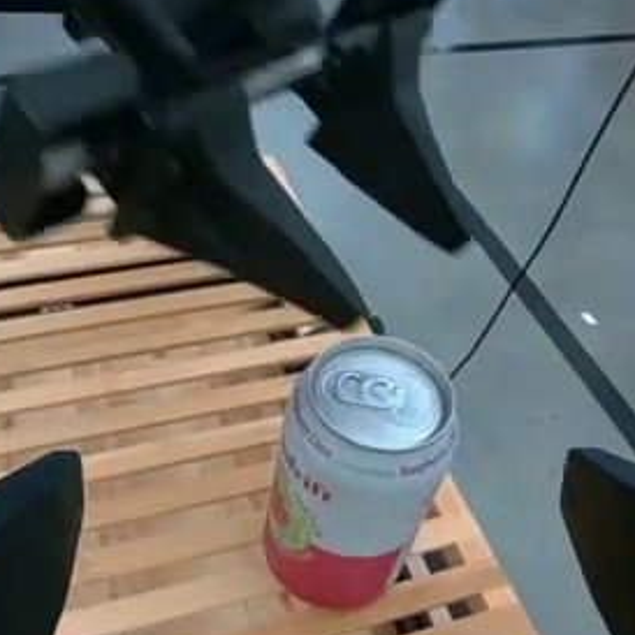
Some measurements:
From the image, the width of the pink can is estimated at 63 mm.
